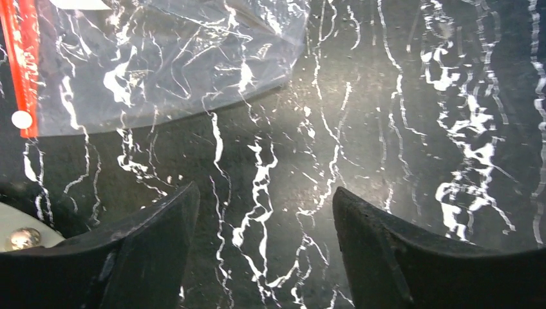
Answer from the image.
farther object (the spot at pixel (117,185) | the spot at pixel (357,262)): the spot at pixel (117,185)
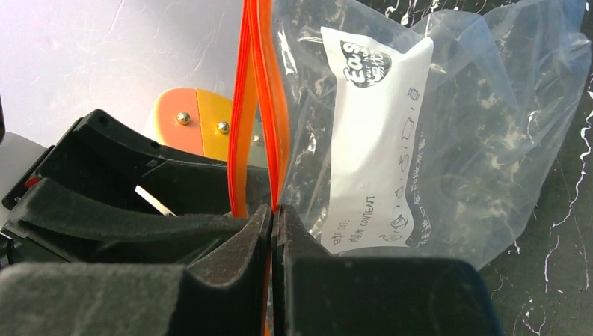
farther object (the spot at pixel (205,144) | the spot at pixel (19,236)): the spot at pixel (205,144)
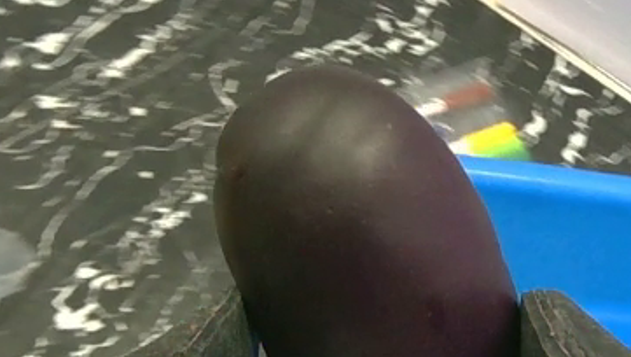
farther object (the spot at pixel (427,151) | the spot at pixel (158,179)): the spot at pixel (158,179)
